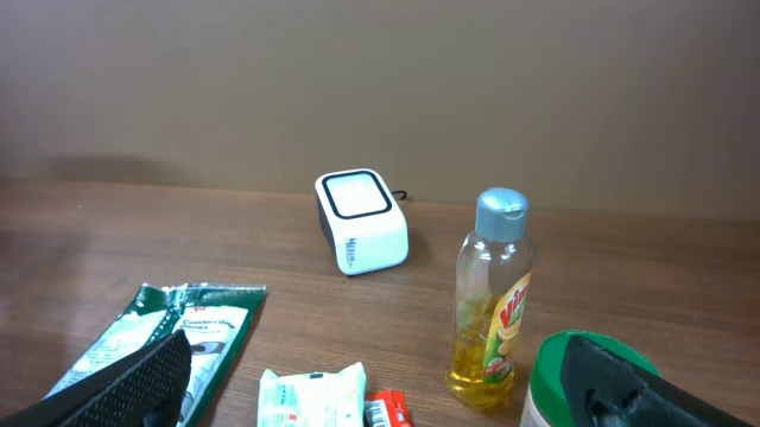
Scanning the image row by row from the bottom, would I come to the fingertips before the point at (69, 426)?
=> No.
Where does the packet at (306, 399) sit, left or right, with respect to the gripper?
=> Left.
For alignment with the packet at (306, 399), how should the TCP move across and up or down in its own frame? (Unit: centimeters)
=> 5.0 cm left; 16.2 cm down.
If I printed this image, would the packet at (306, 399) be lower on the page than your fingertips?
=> Yes.
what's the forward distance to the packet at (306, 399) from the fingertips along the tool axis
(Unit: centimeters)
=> 12.0 cm.
